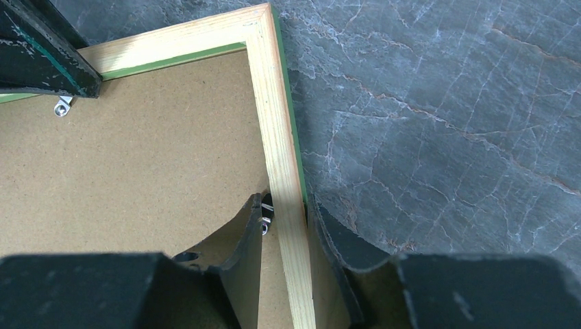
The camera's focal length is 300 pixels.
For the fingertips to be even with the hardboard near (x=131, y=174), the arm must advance 19 mm.
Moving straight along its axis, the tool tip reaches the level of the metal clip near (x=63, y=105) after 49 mm.
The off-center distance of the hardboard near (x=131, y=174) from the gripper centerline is 86 mm left.
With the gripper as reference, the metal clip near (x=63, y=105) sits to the left.
